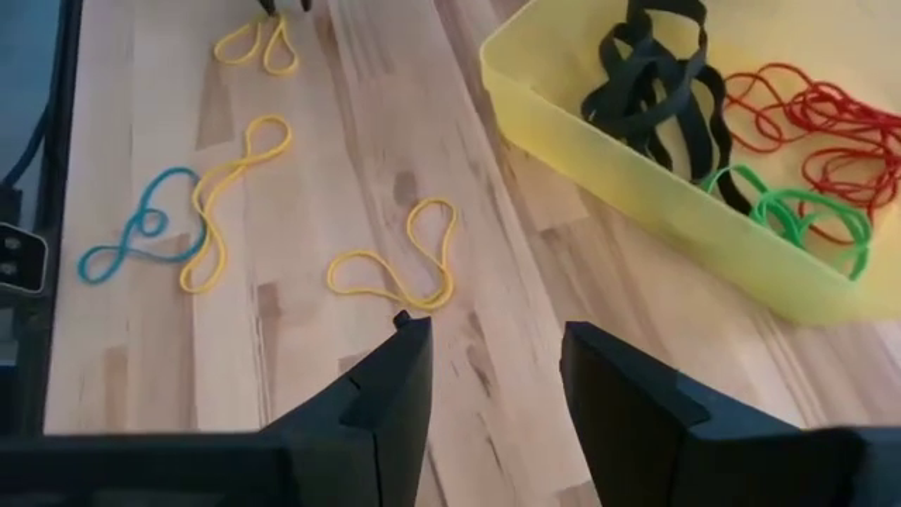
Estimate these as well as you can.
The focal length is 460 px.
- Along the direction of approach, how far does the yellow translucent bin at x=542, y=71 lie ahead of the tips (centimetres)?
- 27.8 centimetres
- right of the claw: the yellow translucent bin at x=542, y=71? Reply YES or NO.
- YES
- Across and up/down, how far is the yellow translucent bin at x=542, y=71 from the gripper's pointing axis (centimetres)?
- right 5.2 centimetres; up 6.3 centimetres
